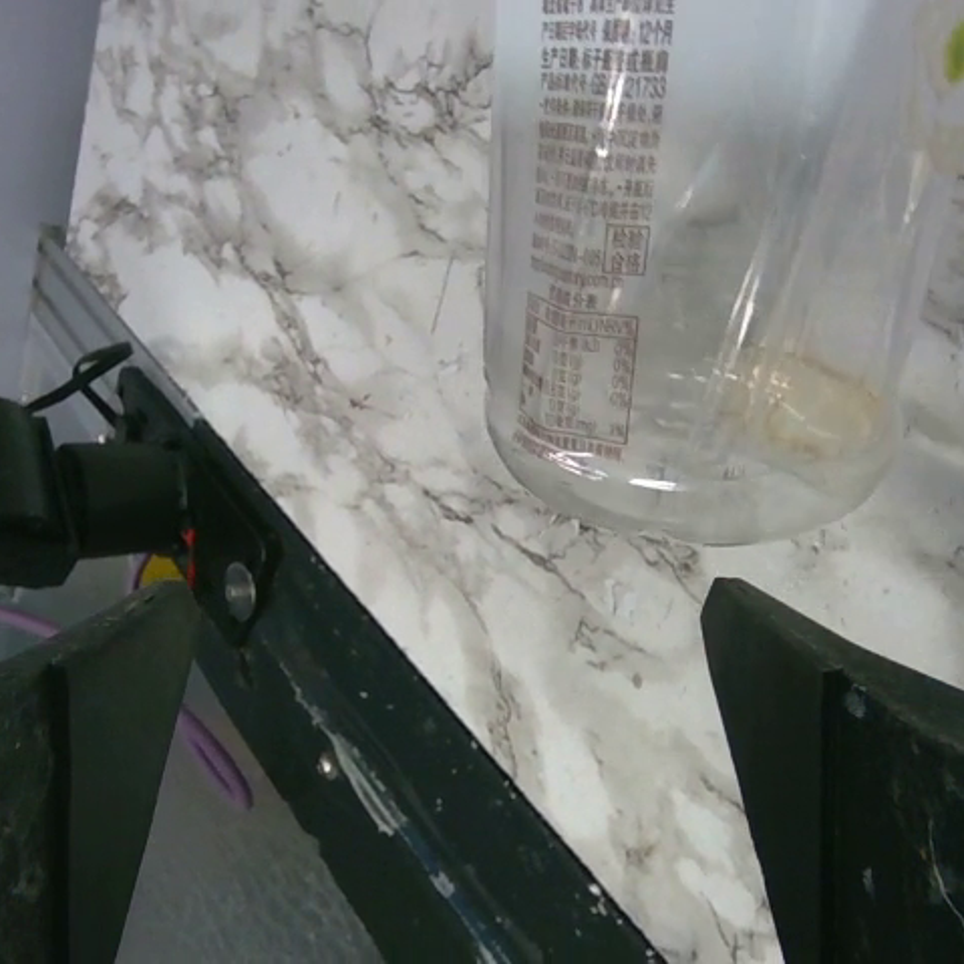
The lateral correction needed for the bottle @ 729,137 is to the right.
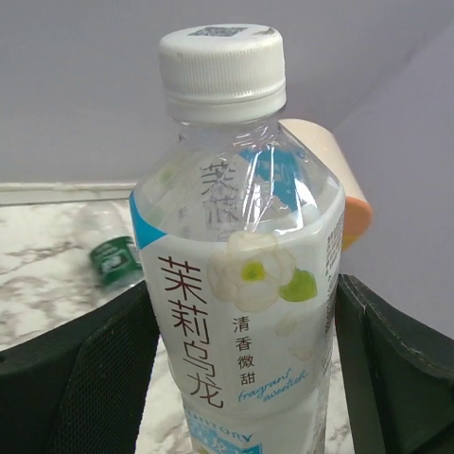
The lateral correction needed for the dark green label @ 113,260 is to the left.
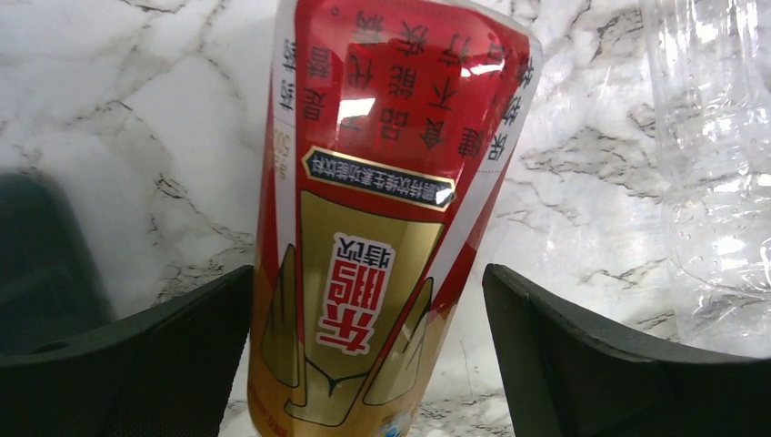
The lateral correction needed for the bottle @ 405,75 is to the right.
